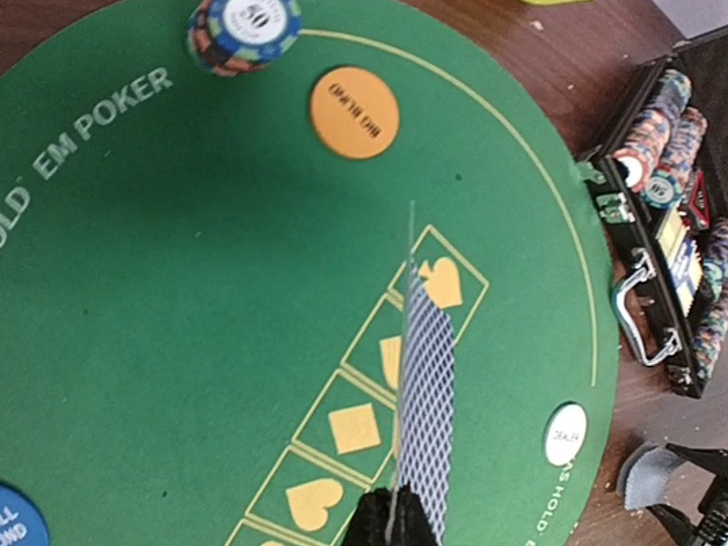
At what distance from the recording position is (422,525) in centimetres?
7.4

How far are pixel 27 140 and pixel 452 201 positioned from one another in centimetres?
21.8

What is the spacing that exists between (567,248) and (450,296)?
0.366 ft

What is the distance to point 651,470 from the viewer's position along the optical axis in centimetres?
34.2

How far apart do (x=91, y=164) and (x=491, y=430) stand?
0.26m

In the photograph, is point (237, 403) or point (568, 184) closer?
point (237, 403)

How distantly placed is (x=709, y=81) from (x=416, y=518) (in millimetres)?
497

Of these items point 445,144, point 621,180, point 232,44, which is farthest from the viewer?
point 621,180

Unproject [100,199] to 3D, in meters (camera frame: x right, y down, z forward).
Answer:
(-0.111, -0.031, 0.170)

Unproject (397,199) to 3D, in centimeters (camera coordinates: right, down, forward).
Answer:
(1.8, -3.8, 23.6)

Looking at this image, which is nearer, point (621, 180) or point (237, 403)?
point (237, 403)

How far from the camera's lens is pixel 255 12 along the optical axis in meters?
0.17

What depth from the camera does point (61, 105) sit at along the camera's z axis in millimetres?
159

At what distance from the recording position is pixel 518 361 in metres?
0.28

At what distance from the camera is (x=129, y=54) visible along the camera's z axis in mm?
172

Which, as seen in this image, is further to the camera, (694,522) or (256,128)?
(694,522)

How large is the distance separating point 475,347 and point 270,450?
13.0 cm

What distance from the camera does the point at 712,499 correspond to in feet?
1.07

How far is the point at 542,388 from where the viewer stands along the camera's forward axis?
29.0cm

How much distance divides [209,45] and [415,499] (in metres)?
0.17

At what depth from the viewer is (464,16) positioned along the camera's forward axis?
26.3cm

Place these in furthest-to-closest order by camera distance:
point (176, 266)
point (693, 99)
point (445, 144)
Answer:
point (693, 99) > point (445, 144) > point (176, 266)

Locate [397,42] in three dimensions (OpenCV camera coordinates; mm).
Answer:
(18, -131, 237)
